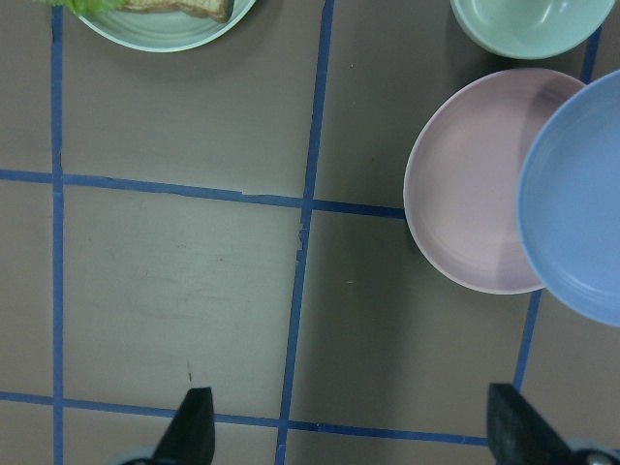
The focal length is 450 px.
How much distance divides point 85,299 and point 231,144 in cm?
21.8

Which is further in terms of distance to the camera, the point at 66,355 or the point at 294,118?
the point at 66,355

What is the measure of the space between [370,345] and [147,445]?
267 millimetres

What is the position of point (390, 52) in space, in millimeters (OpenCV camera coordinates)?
(70, -163, 409)

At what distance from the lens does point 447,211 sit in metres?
0.429

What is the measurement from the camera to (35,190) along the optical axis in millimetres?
433

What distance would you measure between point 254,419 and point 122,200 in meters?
0.267

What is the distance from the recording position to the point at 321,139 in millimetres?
424

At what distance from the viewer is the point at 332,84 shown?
1.360 ft

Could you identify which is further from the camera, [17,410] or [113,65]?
[17,410]

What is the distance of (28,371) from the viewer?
0.470m

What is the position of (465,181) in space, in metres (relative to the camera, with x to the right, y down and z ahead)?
(0.143, -0.047, 0.425)

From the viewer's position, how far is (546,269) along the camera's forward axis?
1.225 ft

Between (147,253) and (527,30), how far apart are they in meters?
0.409

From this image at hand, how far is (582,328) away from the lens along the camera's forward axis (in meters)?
0.462

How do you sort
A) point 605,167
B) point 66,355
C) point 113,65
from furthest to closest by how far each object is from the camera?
point 66,355 > point 113,65 > point 605,167

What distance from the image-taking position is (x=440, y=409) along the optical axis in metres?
0.480

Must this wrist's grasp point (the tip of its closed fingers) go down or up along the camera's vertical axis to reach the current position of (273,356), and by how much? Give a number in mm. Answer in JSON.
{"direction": "down", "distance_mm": 71}

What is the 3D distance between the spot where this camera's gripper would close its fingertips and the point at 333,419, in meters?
0.352

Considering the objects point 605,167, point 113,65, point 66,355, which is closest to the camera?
point 605,167

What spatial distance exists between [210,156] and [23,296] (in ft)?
0.793

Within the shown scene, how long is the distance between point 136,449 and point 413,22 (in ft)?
1.702

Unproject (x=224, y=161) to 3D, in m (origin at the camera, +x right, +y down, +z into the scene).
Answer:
(-0.086, -0.067, 0.428)

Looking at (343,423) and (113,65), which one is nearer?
(113,65)

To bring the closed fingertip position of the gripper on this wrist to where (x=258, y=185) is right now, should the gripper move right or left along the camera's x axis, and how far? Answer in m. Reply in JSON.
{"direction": "left", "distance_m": 0.066}

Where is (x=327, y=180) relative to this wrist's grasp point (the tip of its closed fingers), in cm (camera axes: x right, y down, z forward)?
(0.1, -10.8, 27.1)

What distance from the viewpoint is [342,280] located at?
0.452 meters
